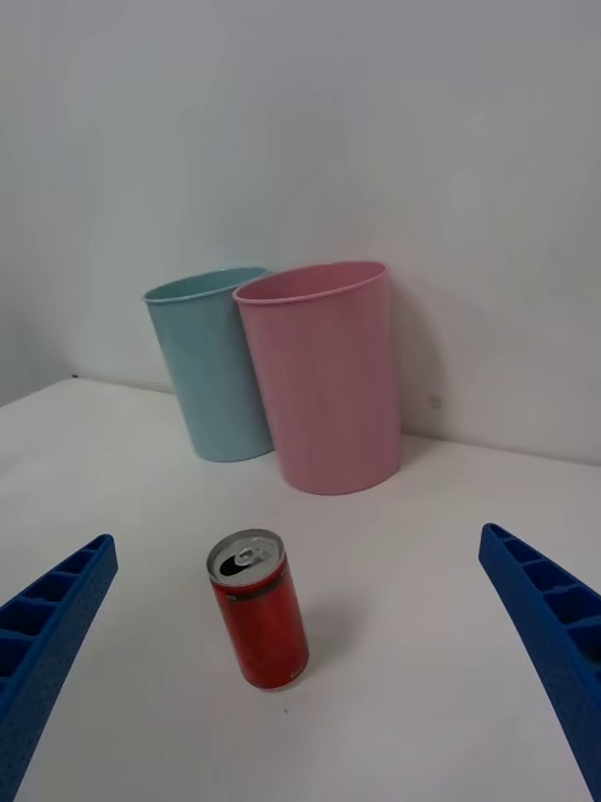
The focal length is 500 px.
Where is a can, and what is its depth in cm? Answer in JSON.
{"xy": [253, 585], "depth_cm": 30.3}
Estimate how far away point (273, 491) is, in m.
0.566
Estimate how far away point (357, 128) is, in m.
0.507
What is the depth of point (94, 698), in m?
0.361
